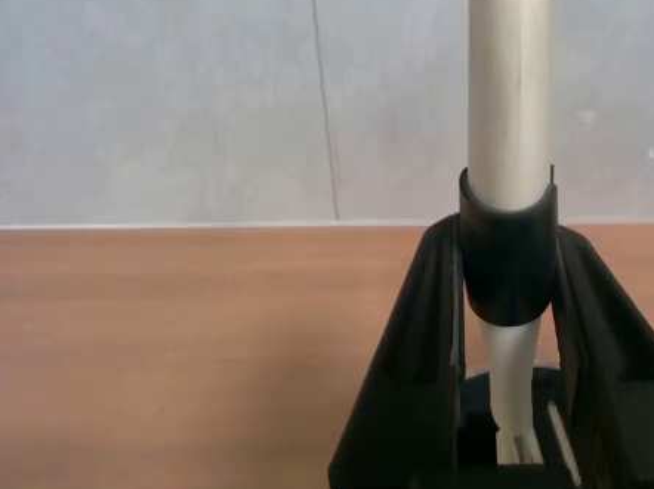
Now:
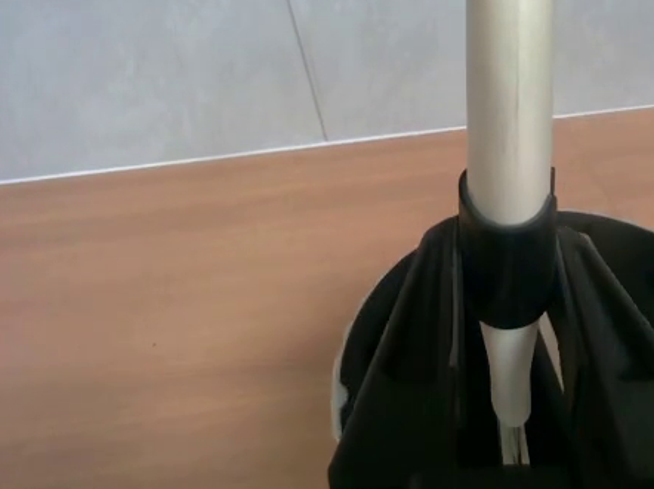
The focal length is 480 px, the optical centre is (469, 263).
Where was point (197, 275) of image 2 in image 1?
[205, 343]
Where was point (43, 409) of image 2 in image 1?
[45, 468]
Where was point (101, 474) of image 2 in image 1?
out of view
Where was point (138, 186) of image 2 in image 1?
[155, 245]
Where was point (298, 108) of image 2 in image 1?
[315, 187]
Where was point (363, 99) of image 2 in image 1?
[376, 187]
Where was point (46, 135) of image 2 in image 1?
[74, 184]
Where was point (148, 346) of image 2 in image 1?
[153, 411]
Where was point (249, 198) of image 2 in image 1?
[260, 270]
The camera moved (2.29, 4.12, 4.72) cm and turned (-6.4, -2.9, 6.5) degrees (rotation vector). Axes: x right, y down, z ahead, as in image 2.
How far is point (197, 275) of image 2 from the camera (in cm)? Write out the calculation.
Same point in image 1: (205, 343)
Lens distortion: small
Corrected for the turn = (205, 343) rotated by (6.4, 2.9, -6.5) degrees = (247, 314)
Disparity in x = 247 - 197 = 50 px
Pixels from centre = 247 - 469 = -222 px
Depth = (focal length * move right - pixels from centre * move ahead) / disparity = (480 * 2.29 - (-222) * 4.72) / 50 = (1099.2 - (-1047.84)) / 50 = 2147.04 / 50 = 42.9 cm
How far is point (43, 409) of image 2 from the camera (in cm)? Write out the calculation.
Same point in image 1: (45, 468)
Lens distortion: too large to triangulate
Depth by eye: about 33.4 cm
